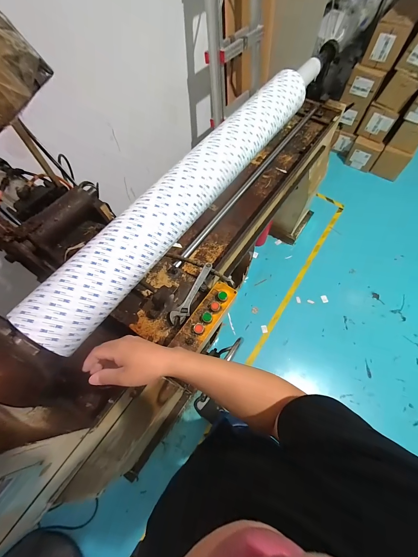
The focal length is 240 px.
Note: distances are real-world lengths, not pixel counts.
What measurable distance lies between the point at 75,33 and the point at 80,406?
1.55m

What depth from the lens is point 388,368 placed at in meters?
1.41

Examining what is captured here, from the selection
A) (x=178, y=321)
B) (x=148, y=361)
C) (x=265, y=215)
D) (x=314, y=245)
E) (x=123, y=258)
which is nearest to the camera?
(x=148, y=361)

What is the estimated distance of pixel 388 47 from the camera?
1.64 meters

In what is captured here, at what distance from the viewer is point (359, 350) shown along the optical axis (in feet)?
4.76

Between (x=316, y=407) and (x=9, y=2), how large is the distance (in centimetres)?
158.9

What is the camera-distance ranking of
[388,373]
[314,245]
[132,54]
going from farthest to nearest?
[314,245] → [388,373] → [132,54]

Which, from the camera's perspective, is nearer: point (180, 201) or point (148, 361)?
point (148, 361)

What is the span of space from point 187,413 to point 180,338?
91.3 cm

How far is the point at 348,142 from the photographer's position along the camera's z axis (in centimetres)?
212.0

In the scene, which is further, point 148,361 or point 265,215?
point 265,215

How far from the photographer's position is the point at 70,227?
71.2 cm

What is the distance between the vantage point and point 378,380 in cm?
138.1

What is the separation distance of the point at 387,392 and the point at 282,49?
8.528 feet

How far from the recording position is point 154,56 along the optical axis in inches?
52.12

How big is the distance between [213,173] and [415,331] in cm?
166.5

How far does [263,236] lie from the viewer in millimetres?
1741

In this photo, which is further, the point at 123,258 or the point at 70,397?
the point at 70,397

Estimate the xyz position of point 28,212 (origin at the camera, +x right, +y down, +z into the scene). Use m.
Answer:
(-0.556, -0.202, 0.736)

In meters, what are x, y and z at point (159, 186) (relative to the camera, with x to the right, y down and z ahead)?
(-0.134, -0.249, 0.647)

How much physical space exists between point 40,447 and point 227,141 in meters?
0.87

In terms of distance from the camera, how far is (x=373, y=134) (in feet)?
6.45

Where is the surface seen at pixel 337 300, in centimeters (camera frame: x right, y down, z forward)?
(87.5, 15.2, 159.6)
